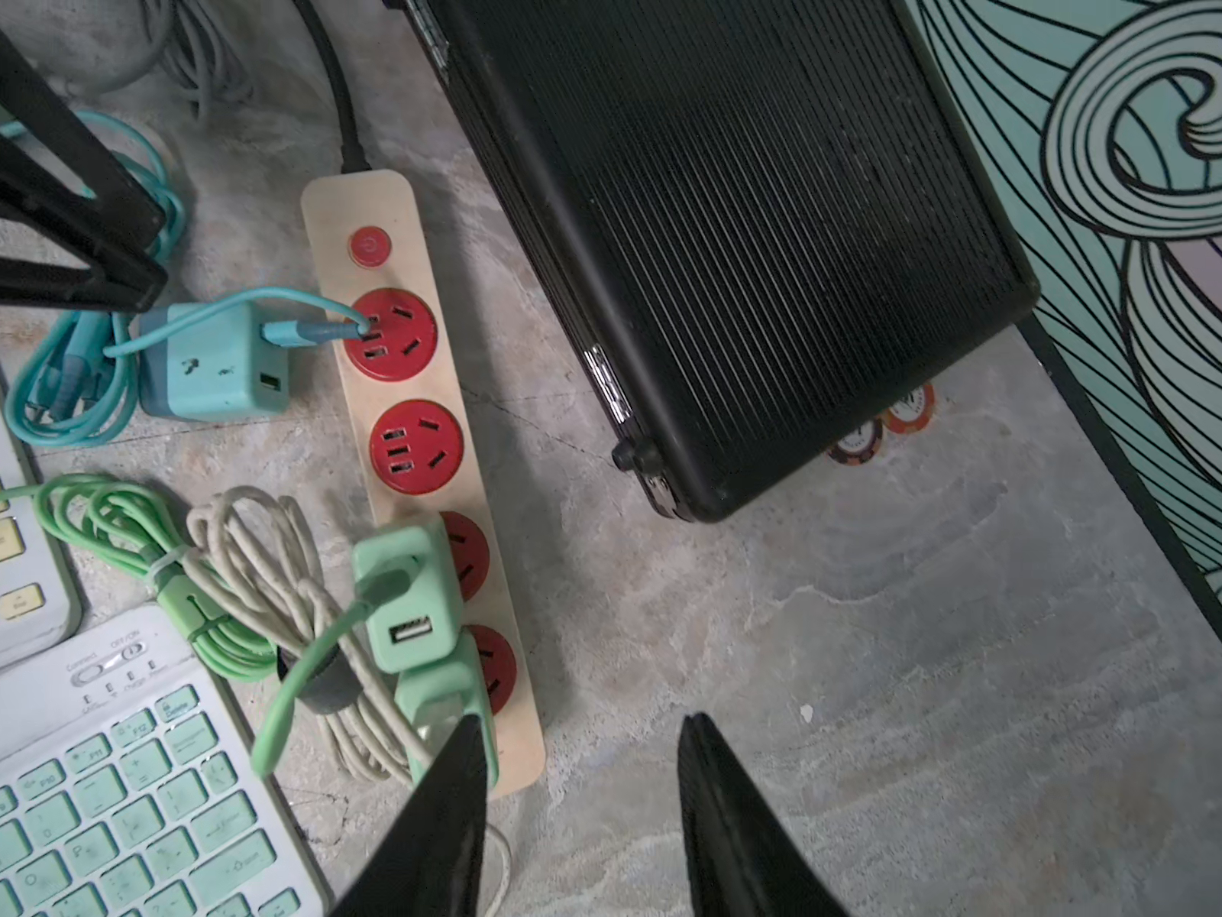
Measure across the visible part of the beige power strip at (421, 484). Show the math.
Real size: about 4.5 cm
Edges: (369, 497), (479, 471)
Size in pixels = sqrt((479 - 369)^2 + (497 - 471)^2) = 113 px
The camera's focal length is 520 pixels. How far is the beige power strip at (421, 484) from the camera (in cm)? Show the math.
Depth = focal length * real size / size in pixels = 520 * 4.5 / 113 = 20.7 cm
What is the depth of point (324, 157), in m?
0.24
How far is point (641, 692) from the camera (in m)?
0.26
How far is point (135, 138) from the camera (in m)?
0.22
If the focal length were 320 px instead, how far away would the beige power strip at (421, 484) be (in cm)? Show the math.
Depth = focal length * real size / size in pixels = 320 * 4.5 / 113 = 12.7 cm
